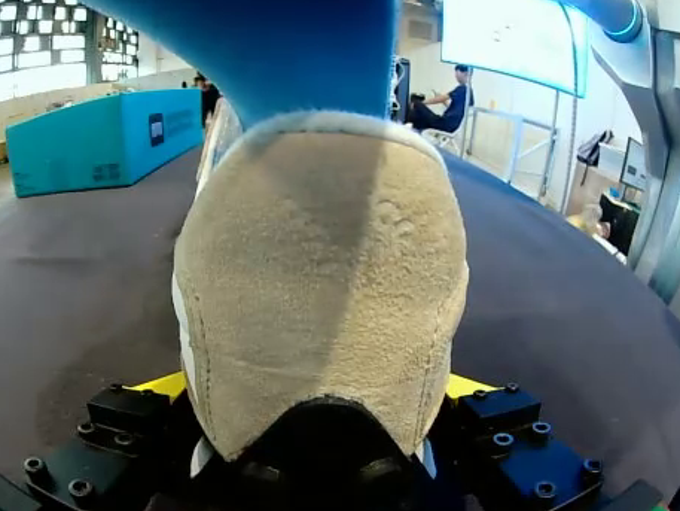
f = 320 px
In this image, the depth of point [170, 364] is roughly 5.4 inches.
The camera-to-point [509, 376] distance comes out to 5.7 inches.
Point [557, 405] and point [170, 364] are 8.1 inches apart.
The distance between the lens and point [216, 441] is 2.5 inches.
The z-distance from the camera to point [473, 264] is 9.9 inches.
